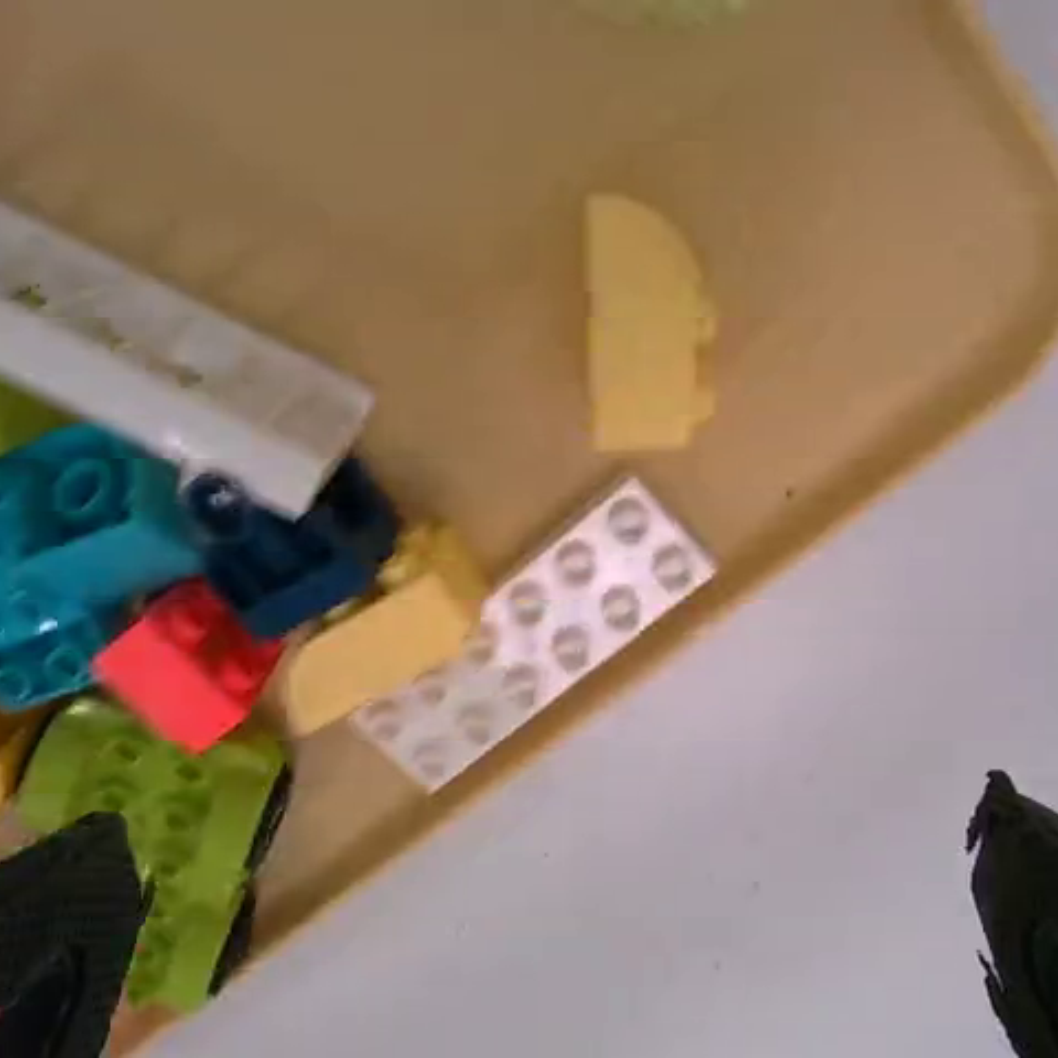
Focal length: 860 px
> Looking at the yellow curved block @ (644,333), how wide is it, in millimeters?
25 mm
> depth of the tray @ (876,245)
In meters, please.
0.188 m
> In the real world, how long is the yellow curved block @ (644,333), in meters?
0.047 m
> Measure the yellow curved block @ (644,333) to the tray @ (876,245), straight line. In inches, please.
2.4 in
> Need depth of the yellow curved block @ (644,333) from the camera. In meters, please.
0.167 m
